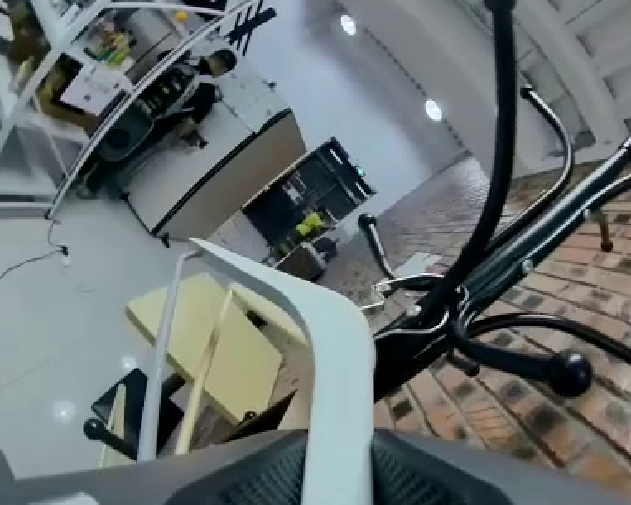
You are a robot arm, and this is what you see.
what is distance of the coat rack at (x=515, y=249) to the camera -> 16.6cm
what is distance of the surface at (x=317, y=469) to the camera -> 8.0cm
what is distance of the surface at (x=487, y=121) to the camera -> 124.3cm
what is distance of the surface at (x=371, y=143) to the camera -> 456.4cm
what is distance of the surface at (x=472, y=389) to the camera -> 33.1cm
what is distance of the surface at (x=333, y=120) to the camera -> 457.0cm
